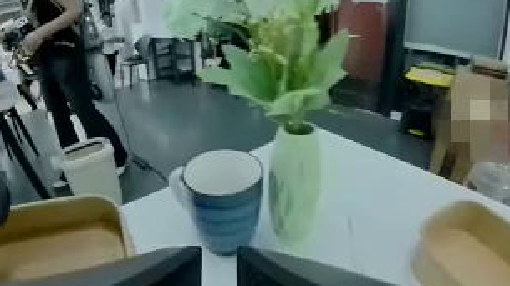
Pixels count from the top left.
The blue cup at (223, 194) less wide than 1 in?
No.
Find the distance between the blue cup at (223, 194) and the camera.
8.0 in.
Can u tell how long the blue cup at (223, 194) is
4.2 in.
